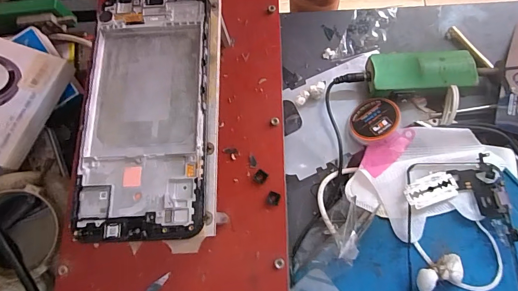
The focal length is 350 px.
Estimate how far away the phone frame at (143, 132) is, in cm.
21.8
